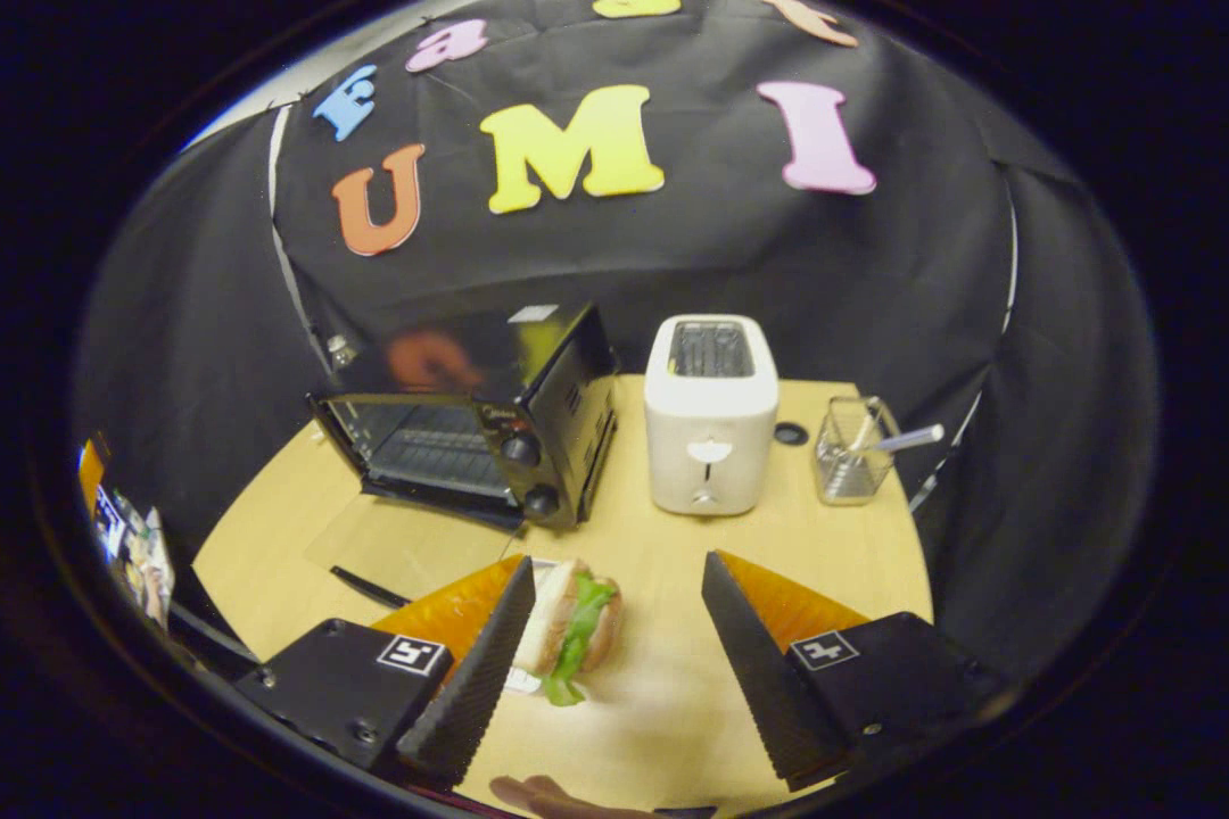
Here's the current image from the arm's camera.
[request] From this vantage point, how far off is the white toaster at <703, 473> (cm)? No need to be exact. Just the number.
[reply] 32
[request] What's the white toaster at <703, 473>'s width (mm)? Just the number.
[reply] 111
